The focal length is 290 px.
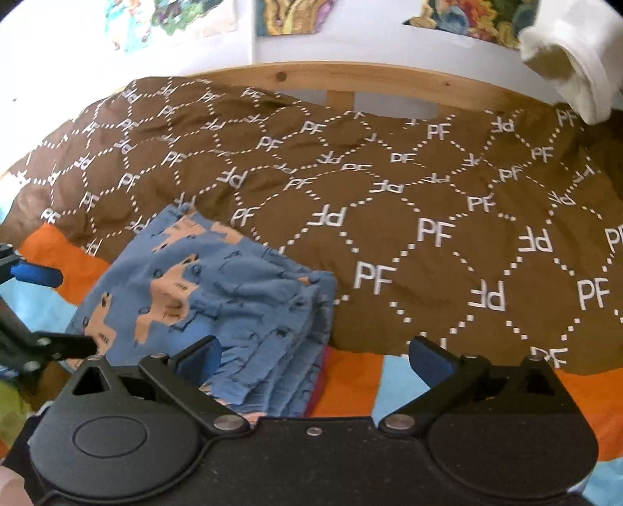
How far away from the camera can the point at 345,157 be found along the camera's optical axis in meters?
0.40

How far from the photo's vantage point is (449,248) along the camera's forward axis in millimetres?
231

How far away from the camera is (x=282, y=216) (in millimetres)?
290

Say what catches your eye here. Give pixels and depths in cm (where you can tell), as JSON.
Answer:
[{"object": "white cloth", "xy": [572, 62]}, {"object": "brown quilt", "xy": [389, 202], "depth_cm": 27.1}, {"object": "wooden bed rail", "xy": [350, 78], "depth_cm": 41.1}]

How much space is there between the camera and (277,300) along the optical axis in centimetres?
20.1

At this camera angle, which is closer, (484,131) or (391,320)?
(391,320)

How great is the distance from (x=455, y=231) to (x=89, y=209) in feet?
1.49

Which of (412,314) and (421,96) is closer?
(412,314)

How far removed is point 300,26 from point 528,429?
63.0cm

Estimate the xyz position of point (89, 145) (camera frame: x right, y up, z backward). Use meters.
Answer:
(-0.357, 0.196, -0.325)

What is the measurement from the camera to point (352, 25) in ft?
1.29

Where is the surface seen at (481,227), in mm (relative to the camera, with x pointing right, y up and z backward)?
(151, 38, -233)

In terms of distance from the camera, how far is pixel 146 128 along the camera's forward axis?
375 millimetres

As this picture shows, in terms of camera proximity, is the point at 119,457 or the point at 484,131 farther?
the point at 484,131

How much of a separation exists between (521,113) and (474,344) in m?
0.32

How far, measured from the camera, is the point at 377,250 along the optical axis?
0.25 metres

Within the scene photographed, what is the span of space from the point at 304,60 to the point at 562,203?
0.51m

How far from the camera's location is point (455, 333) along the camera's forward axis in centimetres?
20.2
